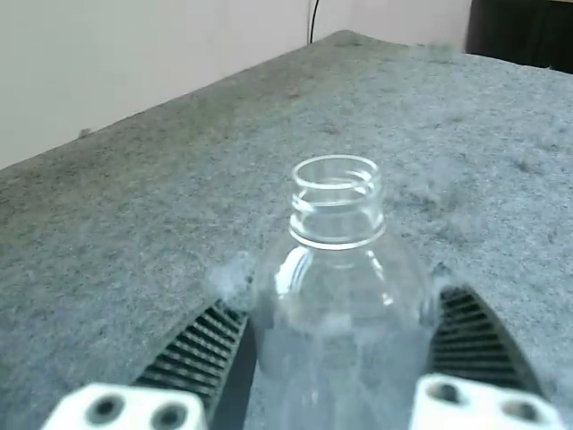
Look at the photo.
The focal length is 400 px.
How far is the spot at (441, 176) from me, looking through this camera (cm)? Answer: 35.7 centimeters.
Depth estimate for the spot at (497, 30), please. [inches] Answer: 40.0 inches.
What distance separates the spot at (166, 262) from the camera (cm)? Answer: 29.7 centimeters.
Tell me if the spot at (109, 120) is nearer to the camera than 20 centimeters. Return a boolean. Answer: False
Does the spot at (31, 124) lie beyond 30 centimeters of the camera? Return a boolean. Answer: True
